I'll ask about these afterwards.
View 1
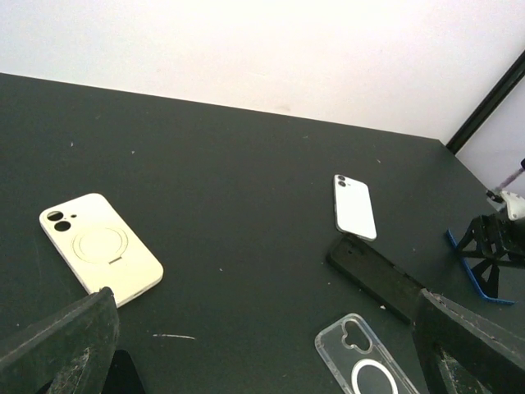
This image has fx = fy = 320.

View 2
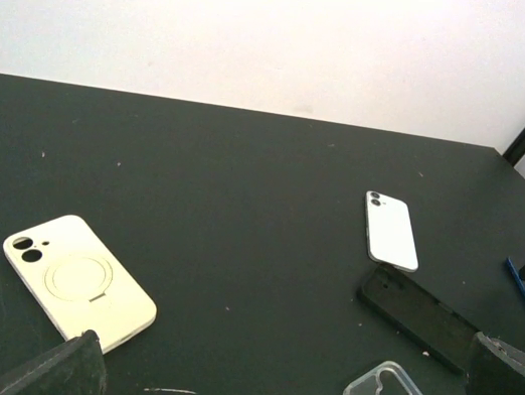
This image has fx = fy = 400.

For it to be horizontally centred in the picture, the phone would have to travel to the right.
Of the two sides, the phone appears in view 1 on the left.
